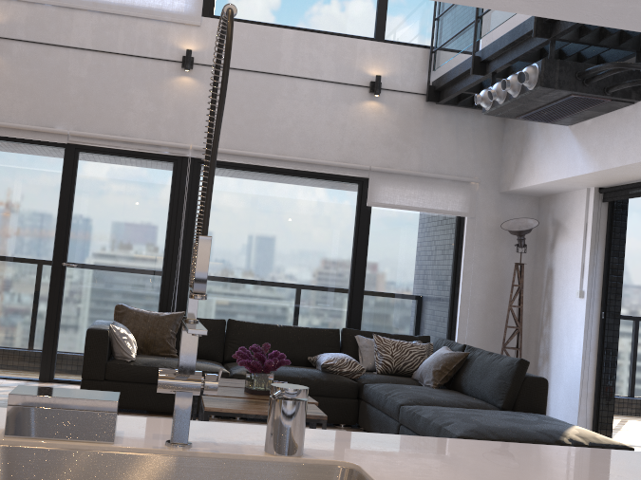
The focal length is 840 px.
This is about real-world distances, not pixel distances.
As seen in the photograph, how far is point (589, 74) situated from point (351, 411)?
288cm

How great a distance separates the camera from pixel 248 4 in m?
7.53

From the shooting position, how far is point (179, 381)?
160 cm

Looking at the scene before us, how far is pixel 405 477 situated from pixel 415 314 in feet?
20.5

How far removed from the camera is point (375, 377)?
648cm

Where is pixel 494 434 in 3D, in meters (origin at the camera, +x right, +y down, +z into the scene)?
(0.90, 1.02, 4.44)

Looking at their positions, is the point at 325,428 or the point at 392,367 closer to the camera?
the point at 325,428

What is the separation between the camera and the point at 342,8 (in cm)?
771

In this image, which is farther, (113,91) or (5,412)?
(113,91)

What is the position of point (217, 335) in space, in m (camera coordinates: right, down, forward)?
(-0.83, 0.78, 6.82)

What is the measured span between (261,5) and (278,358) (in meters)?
3.77

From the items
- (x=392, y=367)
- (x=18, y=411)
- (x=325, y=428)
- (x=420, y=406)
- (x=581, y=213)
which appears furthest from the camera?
(x=581, y=213)

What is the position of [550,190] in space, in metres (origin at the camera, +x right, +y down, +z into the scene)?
(1.99, -0.43, 7.40)

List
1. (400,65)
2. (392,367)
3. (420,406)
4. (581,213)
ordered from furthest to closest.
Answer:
(400,65)
(581,213)
(392,367)
(420,406)

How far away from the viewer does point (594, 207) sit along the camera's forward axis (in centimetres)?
698

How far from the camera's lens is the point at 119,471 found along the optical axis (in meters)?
1.55

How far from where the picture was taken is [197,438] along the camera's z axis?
171 cm

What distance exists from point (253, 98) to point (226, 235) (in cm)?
125

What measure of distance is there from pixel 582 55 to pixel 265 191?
290 centimetres

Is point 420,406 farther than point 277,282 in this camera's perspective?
No

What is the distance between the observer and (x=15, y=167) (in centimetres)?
708

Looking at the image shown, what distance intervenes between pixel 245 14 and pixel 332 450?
20.8 ft

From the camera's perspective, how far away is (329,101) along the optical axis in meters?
7.59
